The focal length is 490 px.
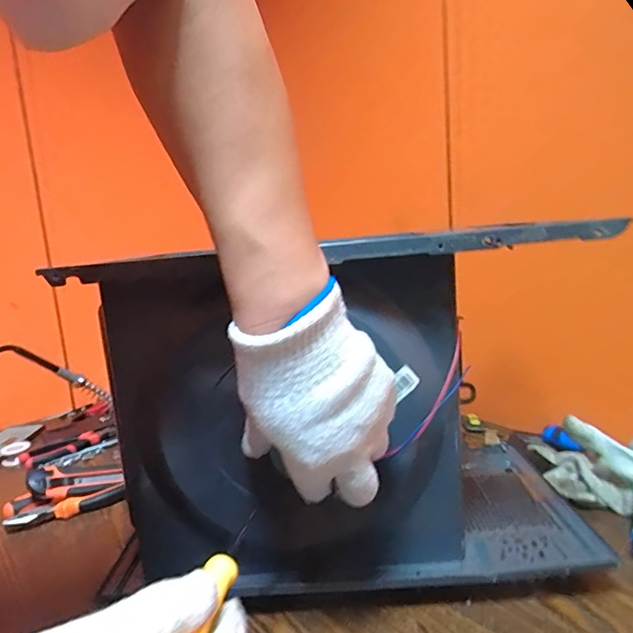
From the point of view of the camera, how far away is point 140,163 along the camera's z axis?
335 millimetres

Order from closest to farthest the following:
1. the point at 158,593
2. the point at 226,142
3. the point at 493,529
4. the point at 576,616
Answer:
1. the point at 158,593
2. the point at 226,142
3. the point at 576,616
4. the point at 493,529

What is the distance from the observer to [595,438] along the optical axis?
52.0 cm

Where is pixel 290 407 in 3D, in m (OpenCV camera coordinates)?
(-0.016, 0.055, 0.294)

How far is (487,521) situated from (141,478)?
1.077ft

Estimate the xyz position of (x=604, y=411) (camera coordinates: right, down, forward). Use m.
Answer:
(0.362, 0.120, 0.619)

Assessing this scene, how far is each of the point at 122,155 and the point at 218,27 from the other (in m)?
0.12

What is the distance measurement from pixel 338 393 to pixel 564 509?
31.4cm

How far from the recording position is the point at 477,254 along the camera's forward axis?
0.57m

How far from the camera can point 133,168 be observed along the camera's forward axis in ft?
1.11

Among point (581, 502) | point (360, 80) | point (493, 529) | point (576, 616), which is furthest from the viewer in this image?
point (360, 80)

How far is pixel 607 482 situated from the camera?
50.4 cm

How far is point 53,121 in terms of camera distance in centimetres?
33.8

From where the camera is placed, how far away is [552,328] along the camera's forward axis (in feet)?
1.92

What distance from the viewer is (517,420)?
2.438 feet

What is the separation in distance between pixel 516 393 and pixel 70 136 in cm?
64.5

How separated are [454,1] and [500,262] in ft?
1.60

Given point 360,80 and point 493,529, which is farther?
point 360,80

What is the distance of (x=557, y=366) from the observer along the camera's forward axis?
62.5 centimetres

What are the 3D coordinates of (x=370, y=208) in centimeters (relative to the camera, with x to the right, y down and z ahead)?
(10.6, -21.4, 96.4)

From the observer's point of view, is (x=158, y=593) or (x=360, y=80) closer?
(x=158, y=593)

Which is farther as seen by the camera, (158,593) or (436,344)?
(436,344)

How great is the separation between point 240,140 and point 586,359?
19.64 inches
